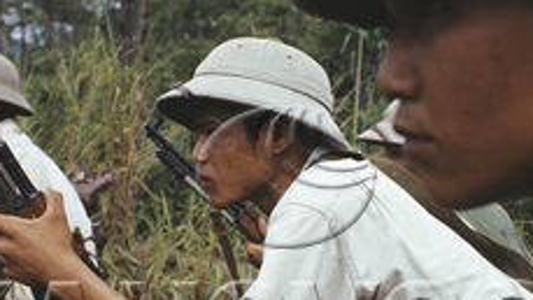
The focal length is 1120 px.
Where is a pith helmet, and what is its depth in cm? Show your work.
Pixel: (259, 84)
Endpoints: (161, 96), (331, 91)
Size in pixels = √((331 − 161)² + (96 − 91)²) = 170 px
Actual size ≈ 31.2 cm
Distance from the camera = focal length × actual size ÷ size in pixels = 1120 × 31.2 ÷ 170 = 205.6 cm
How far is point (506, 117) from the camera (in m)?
0.962
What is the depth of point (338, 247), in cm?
171.8
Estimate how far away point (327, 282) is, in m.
1.711
